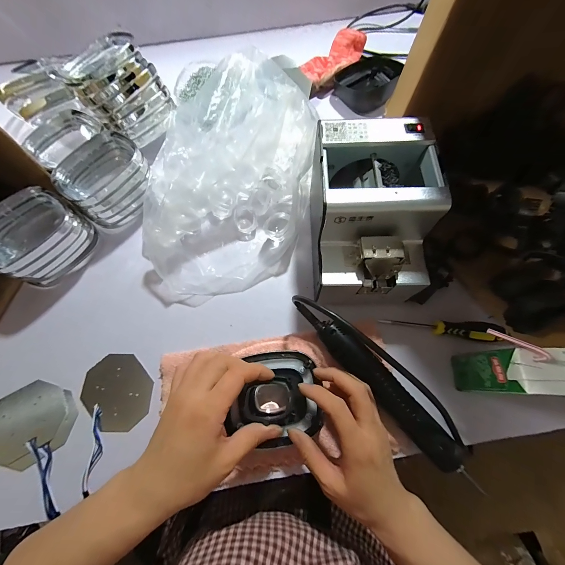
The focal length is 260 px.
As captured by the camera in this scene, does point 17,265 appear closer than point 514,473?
Yes

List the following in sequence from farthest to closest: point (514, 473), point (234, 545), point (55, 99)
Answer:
point (514, 473) > point (55, 99) > point (234, 545)

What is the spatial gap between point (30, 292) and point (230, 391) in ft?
1.207

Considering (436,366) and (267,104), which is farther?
(267,104)

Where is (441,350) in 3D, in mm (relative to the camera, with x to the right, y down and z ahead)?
(208, 89, 344)

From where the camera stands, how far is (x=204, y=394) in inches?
9.21

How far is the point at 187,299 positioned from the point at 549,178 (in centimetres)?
56.0

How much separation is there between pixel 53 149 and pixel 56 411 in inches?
17.04

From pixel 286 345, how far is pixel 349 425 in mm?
126

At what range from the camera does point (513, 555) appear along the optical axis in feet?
1.718

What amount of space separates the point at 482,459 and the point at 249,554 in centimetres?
58.2

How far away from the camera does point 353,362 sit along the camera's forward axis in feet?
1.043

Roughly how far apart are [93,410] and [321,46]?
0.815 meters

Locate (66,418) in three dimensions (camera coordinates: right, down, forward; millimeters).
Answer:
(-270, 171, 328)

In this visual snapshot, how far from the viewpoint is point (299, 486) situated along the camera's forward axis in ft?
1.188

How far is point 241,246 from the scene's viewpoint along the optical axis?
0.407 m

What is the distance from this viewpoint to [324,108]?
513 mm

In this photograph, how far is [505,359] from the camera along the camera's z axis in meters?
0.253

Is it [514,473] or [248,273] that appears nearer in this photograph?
[248,273]

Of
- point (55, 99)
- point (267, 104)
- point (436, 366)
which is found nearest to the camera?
point (436, 366)

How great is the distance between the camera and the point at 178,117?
1.379 ft

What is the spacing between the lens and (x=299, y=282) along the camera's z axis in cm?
38.3

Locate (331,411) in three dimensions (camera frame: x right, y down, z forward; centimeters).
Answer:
(4.7, 12.4, 25.3)
